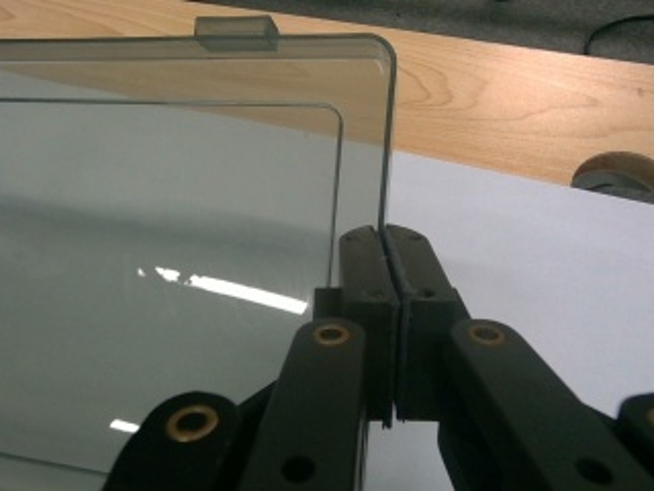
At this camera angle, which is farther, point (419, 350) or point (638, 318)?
point (638, 318)

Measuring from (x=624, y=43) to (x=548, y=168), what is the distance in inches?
42.48

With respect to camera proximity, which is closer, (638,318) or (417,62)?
(638,318)

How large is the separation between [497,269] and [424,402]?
0.107m

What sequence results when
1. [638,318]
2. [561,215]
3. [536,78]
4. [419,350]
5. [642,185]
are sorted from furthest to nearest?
[536,78], [642,185], [561,215], [638,318], [419,350]

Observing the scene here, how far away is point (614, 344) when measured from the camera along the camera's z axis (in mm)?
155

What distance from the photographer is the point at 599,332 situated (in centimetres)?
15.7

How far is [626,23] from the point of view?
40.57 inches

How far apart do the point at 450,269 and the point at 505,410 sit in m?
0.124

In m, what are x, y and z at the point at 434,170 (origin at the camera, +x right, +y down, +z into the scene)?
(0.047, -0.033, 0.195)

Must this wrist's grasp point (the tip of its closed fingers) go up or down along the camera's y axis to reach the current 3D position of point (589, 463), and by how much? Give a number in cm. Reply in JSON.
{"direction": "down", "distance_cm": 1.7}

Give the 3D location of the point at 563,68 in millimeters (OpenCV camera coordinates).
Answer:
(128, -96, 236)

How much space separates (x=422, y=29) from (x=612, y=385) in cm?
111.8

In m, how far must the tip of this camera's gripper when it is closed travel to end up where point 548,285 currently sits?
0.091

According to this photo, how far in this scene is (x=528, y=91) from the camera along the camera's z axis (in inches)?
9.14

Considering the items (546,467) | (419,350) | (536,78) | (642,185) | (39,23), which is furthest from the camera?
(39,23)

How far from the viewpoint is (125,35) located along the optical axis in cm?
29.2

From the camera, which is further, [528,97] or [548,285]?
[528,97]

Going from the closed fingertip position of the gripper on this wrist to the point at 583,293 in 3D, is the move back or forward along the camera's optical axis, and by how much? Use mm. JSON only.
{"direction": "forward", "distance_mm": 52}

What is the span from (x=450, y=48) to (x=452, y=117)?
0.051m

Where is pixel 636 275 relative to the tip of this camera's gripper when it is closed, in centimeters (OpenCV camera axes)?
(10.5, 0.5, 5.2)

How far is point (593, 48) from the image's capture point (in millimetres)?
1012

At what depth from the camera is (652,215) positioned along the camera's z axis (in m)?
0.173

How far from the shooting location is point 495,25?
107.1cm

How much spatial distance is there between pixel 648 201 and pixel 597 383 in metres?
0.110

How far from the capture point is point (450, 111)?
0.233m

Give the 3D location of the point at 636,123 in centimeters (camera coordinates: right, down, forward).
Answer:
(15.4, -6.0, 21.5)
